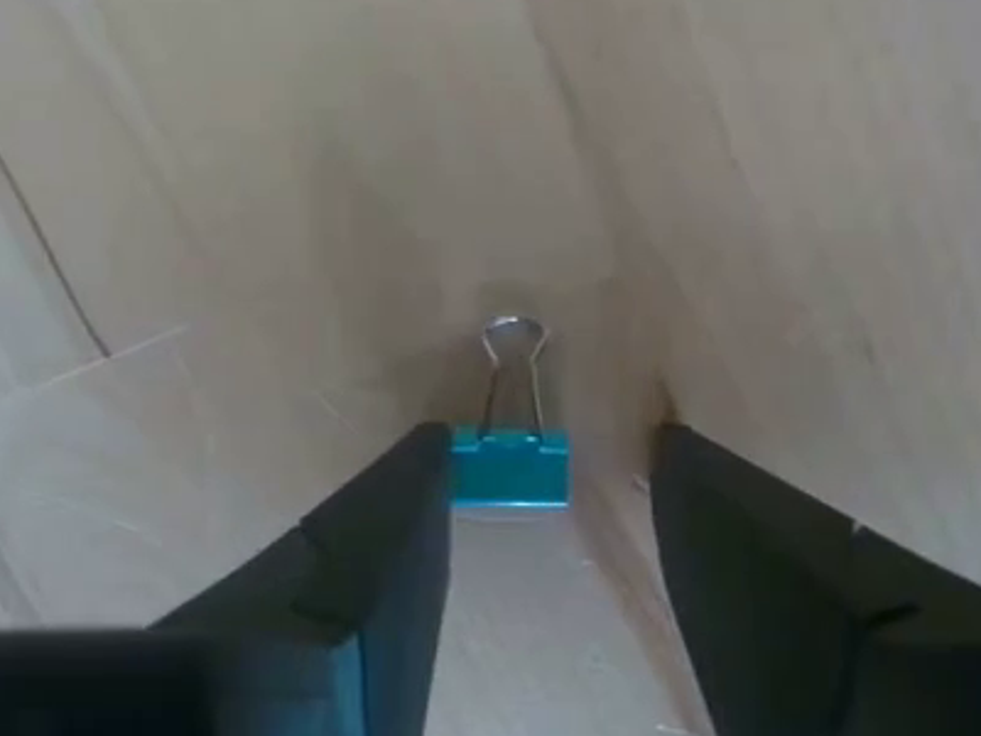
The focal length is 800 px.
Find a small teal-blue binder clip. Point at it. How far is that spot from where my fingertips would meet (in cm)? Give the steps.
Where the fingertips would meet: pixel (570, 461), depth ~ 10.9 cm
Small teal-blue binder clip: pixel (508, 460), depth ~ 8.9 cm
Ahead = object depth - fingertip depth = 8.9 - 10.9 = -2.0 cm
Right of the fingertips ~ -0.9 cm
Down from the fingertips ~ -0.3 cm
Distance = sqrt(ahead**2 + right**2 + down**2) = sqrt((-2.0)**2 + (-0.9)**2 + (-0.3)**2) = 2.2 cm
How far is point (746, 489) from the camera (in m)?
0.080
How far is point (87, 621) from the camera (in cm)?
9.8
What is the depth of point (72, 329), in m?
0.086
